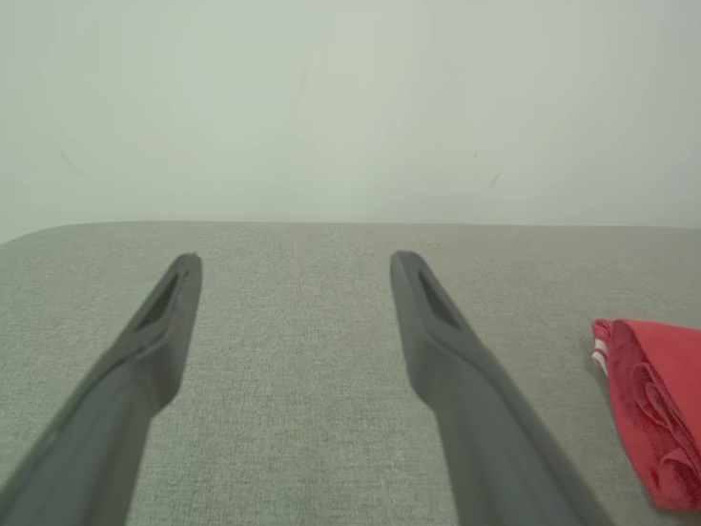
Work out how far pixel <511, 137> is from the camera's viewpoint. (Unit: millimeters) ~648 mm.
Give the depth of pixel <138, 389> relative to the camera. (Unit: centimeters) ~7.3 cm.
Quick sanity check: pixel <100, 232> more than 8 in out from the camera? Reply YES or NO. YES.
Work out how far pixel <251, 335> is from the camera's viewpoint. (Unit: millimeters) ~307 mm.
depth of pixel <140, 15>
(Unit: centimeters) ~52.3 cm.
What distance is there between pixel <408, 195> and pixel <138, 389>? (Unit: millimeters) ~616 mm.
